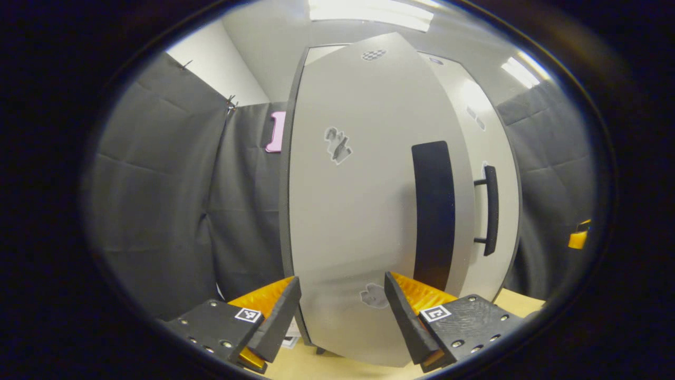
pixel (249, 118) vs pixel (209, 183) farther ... Pixel (249, 118)
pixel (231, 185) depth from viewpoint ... 0.87 m
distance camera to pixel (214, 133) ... 0.87 m
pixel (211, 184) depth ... 0.84 m
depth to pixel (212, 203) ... 0.81 m
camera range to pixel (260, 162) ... 0.95 m
